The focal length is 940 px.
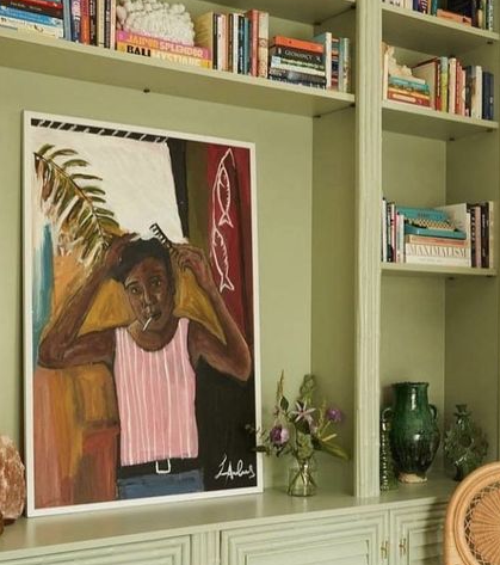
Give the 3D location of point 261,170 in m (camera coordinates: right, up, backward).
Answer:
(0.04, 0.40, -3.33)

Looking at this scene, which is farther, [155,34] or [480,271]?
[480,271]

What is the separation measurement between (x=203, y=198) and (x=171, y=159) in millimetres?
172

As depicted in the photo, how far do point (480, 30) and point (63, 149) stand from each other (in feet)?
5.27

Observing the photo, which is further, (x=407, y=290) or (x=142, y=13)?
(x=407, y=290)

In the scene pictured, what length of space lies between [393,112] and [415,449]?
47.3 inches

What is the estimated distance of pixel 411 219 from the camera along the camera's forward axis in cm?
337

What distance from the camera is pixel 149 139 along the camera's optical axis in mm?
3096

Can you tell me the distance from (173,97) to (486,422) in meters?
1.67

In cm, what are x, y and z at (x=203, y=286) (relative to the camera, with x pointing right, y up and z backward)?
(-16, -1, -316)

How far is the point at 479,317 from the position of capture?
3576 millimetres

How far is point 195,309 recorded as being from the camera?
3144mm

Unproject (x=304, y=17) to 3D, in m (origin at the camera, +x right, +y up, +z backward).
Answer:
(0.20, 0.95, -3.34)

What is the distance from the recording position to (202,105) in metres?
3.21

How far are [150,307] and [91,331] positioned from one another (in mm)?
219

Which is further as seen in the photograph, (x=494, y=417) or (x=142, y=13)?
(x=494, y=417)

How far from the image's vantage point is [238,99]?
319 cm

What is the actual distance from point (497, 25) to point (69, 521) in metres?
2.35

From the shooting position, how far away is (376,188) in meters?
3.20

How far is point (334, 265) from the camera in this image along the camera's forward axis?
331 cm

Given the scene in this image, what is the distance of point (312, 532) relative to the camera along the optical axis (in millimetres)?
2945
